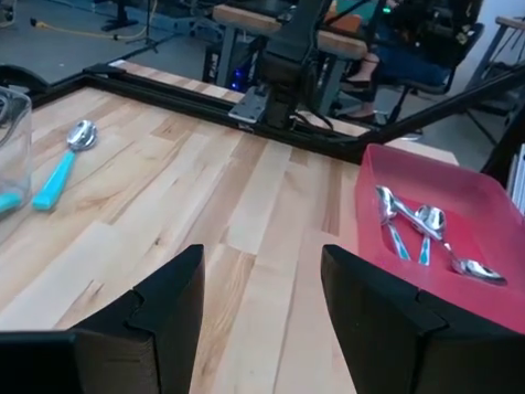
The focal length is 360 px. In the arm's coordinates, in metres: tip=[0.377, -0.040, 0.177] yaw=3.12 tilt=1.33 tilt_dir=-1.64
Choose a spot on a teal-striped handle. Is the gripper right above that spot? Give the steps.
Teal-striped handle: pixel (2, 202)
Going straight down, the gripper lands: below the image
Offset right in the image ≈ -0.210 m
Offset up in the image ≈ 0.211 m
Image right, in the arm's axes = (cos(yaw), sin(yaw)) = (cos(3.12), sin(3.12)) = (-1.000, 0.022)
Image up, in the arm's axes = (-sin(yaw), cos(yaw)) = (-0.022, -1.000)
Move = offset right · image right + offset up · image up = -0.210 · (-1.000, 0.022) + 0.211 · (-0.022, -1.000) = (0.205, -0.216) m
New position = tip + move = (0.377, -0.040) + (0.205, -0.216) = (0.582, -0.256) m
Distance to move = √(0.205² + (-0.216)²) = 0.298 m
Lined up (within 0.02 m)? 0.298 ≥ 0.02, so no
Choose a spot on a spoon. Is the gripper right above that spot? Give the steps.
Spoon: pixel (81, 140)
Going straight down, the gripper lands: below the image
Offset right in the image ≈ -0.186 m
Offset up in the image ≈ 0.364 m
Image right, in the arm's axes = (cos(yaw), sin(yaw)) = (cos(3.12), sin(3.12)) = (-1.000, 0.022)
Image up, in the arm's axes = (-sin(yaw), cos(yaw)) = (-0.022, -1.000)
Move = offset right · image right + offset up · image up = -0.186 · (-1.000, 0.022) + 0.364 · (-0.022, -1.000) = (0.178, -0.368) m
New position = tip + move = (0.377, -0.040) + (0.178, -0.368) = (0.555, -0.408) m
Distance to move = √(0.178² + (-0.368)²) = 0.409 m
Lined up (within 0.02 m)? 0.409 ≥ 0.02, so no
